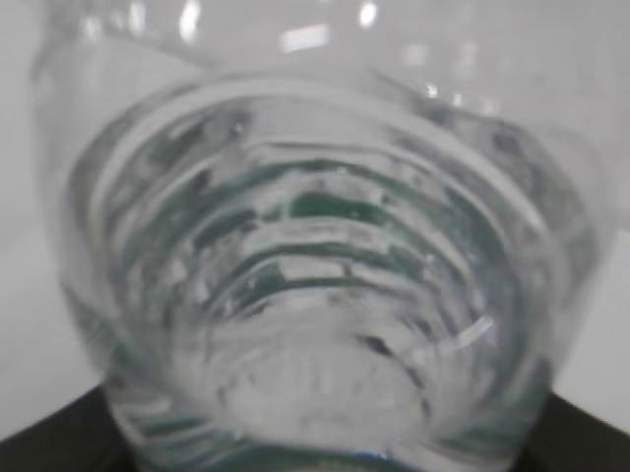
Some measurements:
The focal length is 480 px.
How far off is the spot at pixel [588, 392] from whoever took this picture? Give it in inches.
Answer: About 11.9 inches.
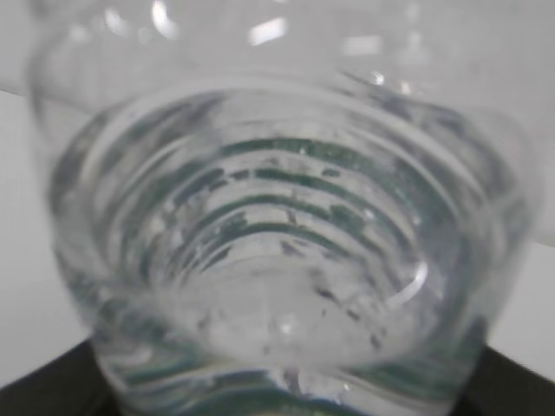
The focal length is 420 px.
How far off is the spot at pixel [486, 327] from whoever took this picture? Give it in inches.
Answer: About 13.7 inches.
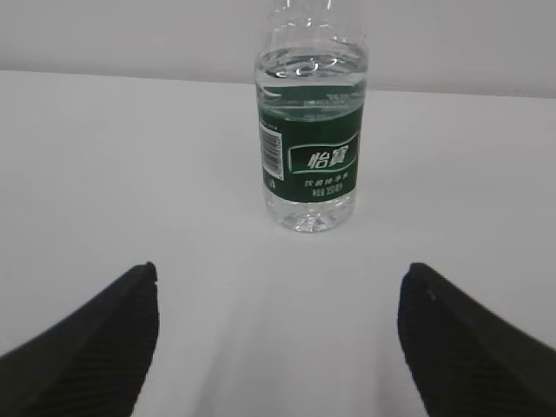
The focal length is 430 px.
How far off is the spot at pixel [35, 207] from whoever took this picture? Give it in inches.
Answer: About 11.9 inches.
